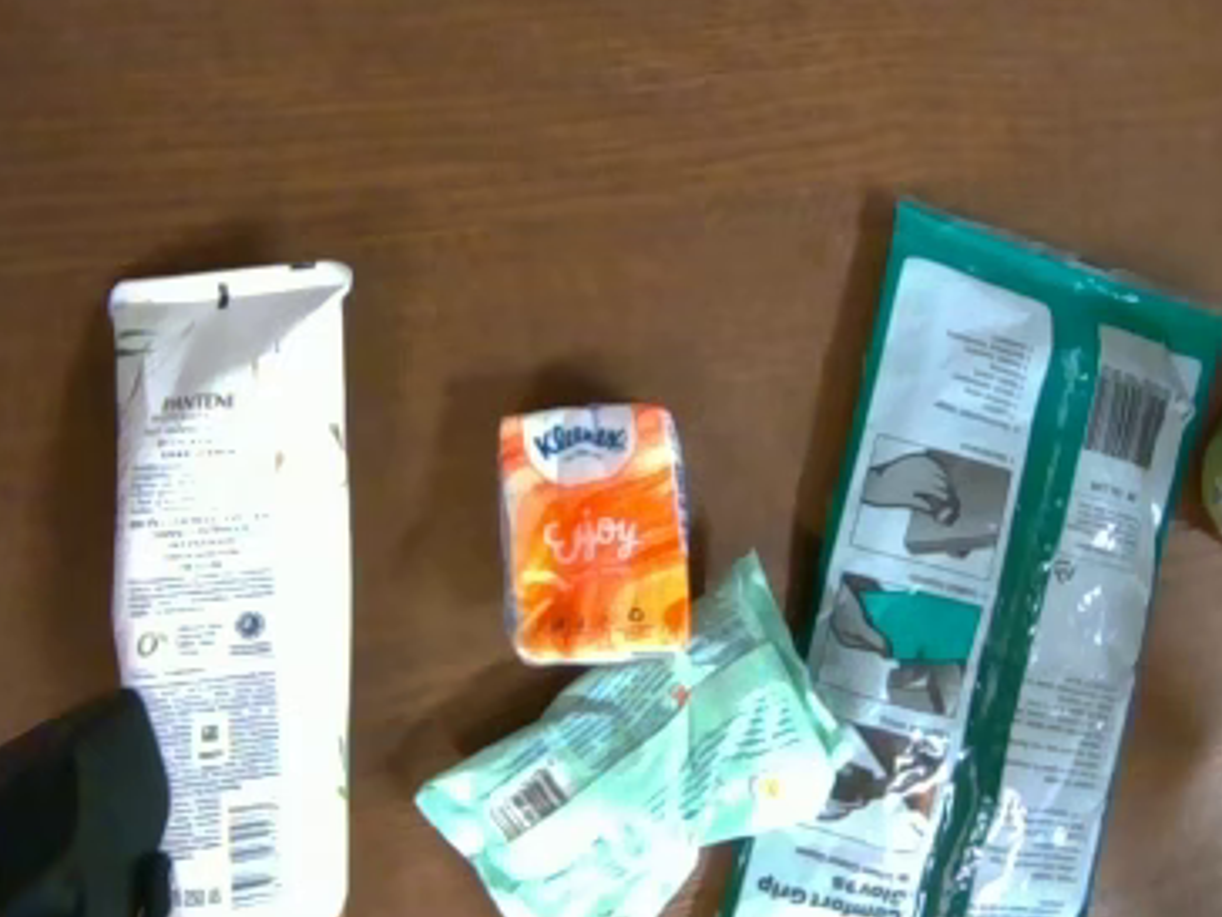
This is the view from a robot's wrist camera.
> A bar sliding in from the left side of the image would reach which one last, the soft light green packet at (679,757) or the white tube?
the soft light green packet
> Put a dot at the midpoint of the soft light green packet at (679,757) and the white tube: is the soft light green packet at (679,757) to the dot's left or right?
right
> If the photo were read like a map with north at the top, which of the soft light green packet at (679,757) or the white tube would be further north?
the white tube
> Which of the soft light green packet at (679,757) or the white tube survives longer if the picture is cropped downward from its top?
the soft light green packet
